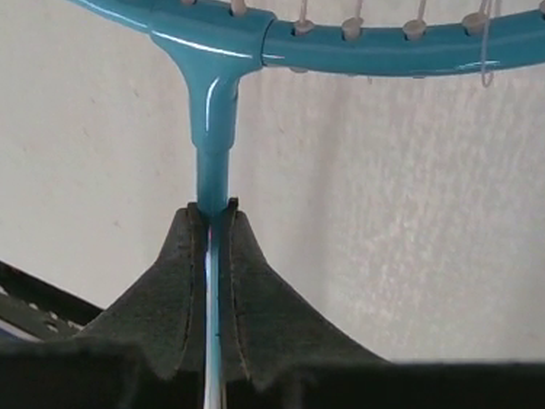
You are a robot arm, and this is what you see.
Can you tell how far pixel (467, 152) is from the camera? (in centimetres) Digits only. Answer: 20.5
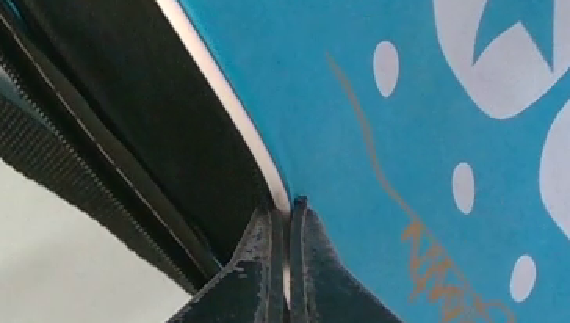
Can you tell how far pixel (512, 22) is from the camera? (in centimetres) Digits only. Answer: 25.1
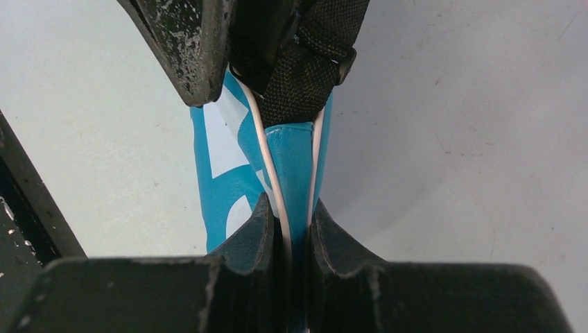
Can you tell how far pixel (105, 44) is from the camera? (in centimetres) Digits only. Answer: 30.3
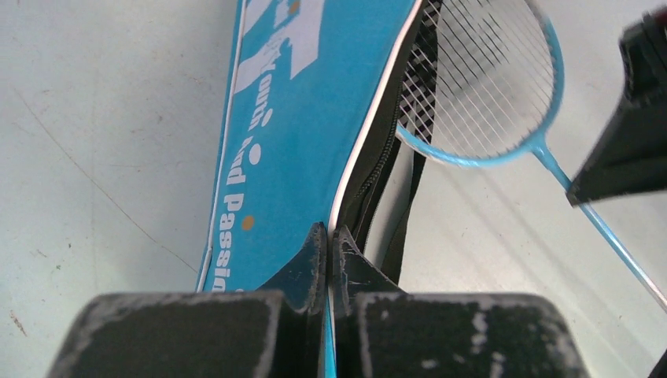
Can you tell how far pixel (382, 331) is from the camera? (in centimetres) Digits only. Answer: 3.2
